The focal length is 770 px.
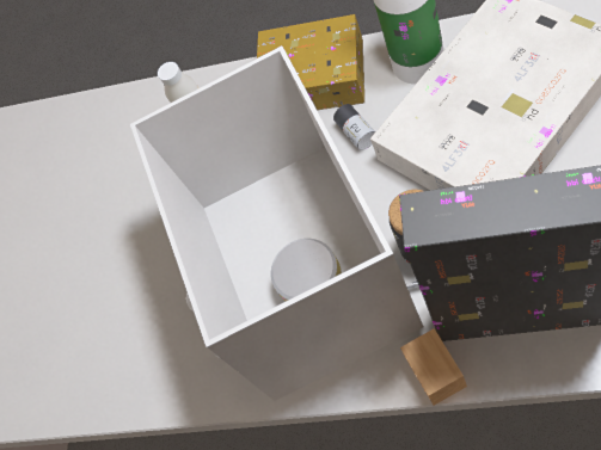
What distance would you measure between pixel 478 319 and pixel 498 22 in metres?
0.418

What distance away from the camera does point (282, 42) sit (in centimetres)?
110.2

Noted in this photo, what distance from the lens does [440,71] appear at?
1009mm

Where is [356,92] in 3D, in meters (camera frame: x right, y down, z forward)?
(0.078, -0.185, 1.064)

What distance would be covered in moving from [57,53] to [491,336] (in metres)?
2.133

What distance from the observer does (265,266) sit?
3.326 ft

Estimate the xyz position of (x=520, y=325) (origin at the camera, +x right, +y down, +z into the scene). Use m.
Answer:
(0.244, 0.111, 0.864)

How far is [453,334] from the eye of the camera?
889 millimetres

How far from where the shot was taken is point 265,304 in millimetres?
990

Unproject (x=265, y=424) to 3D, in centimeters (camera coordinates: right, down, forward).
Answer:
(-4.2, 24.1, 94.5)

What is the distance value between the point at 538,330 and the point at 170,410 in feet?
1.487

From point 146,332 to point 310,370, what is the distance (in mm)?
250

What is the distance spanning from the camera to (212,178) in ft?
3.384

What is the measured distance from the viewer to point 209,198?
106.7 cm

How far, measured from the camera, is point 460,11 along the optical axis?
7.283 ft

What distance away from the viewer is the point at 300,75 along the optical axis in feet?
3.499
